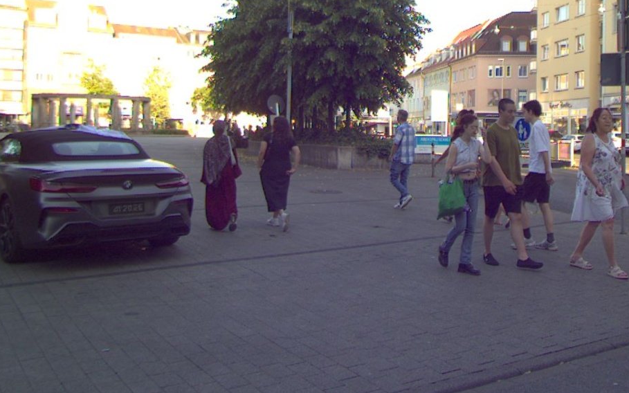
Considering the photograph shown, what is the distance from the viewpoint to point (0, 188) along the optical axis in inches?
306

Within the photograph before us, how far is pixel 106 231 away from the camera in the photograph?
287 inches

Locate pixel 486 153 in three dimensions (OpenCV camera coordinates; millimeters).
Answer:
(1899, -458, 7388)

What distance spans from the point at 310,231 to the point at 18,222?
3613 mm

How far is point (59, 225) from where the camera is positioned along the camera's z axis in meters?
7.06

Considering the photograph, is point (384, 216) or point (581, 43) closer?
point (384, 216)

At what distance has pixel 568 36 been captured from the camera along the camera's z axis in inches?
2353

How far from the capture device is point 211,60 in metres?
27.3

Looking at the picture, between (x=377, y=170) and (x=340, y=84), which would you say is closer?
(x=377, y=170)

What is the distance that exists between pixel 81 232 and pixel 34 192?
0.58 metres

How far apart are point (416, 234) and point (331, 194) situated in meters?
4.43

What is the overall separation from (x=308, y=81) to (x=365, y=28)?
117 inches

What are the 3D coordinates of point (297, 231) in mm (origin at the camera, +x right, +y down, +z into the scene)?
(-212, 436, 9228)

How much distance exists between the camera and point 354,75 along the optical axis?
831 inches

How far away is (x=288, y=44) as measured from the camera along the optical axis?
824 inches

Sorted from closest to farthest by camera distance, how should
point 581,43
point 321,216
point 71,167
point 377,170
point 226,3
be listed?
point 71,167 → point 321,216 → point 377,170 → point 226,3 → point 581,43

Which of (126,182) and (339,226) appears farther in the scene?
(339,226)

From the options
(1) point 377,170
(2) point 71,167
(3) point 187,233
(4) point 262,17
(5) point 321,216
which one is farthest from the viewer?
(4) point 262,17

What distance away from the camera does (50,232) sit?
7118 mm

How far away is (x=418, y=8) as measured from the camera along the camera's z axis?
20.8 m

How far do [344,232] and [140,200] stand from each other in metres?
2.81

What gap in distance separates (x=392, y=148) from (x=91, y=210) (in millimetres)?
6212

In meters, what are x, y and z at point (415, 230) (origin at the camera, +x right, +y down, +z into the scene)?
(1.37, 0.43, 9.21)
